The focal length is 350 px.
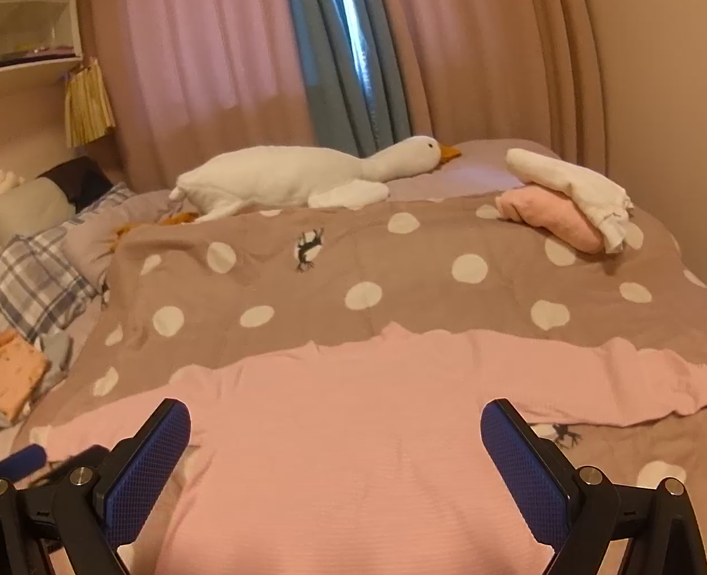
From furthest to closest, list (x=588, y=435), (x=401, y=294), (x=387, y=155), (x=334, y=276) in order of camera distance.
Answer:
(x=387, y=155) → (x=334, y=276) → (x=401, y=294) → (x=588, y=435)

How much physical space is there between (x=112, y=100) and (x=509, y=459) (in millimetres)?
1934

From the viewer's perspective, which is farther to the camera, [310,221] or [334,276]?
[310,221]

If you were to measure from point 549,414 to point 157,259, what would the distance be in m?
0.806

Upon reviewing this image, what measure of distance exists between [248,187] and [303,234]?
0.213 m

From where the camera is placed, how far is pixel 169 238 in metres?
0.717

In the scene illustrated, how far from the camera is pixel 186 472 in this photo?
348mm

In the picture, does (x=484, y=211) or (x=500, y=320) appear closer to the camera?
(x=500, y=320)

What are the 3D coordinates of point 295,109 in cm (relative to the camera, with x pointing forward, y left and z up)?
(130.7, 23.3, 74.3)

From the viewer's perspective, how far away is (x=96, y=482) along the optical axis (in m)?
0.057

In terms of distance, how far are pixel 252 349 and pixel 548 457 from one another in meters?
0.529

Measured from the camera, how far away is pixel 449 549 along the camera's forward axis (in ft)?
0.767

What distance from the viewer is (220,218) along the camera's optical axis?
2.501ft

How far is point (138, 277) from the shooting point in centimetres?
70.8

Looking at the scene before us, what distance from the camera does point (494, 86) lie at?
1.152 m

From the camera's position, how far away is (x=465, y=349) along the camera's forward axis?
46.1 centimetres

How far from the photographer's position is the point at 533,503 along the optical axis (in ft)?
0.230

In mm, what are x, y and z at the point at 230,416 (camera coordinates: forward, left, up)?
(423, 164, -171)

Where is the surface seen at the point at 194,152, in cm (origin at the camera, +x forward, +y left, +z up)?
(143.2, 73.7, 64.2)

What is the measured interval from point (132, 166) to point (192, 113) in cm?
43.9

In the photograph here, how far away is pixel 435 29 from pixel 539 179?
94.2 centimetres

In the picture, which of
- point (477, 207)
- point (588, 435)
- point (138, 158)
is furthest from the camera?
point (138, 158)
